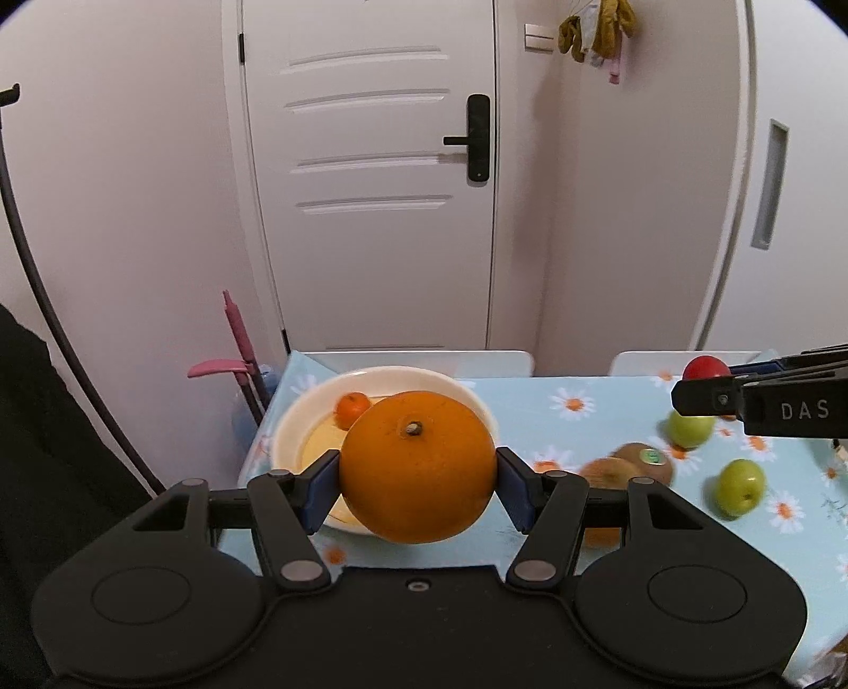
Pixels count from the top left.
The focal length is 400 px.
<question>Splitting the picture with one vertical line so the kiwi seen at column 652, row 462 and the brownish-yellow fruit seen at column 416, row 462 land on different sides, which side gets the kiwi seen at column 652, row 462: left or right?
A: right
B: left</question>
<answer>A: right</answer>
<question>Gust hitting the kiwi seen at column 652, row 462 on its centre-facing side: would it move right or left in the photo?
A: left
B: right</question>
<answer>B: right</answer>
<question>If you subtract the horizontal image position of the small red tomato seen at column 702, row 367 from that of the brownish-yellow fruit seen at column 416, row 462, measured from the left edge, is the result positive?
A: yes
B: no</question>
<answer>B: no</answer>
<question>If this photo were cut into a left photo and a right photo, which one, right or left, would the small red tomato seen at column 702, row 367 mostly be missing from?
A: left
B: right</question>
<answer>A: left</answer>
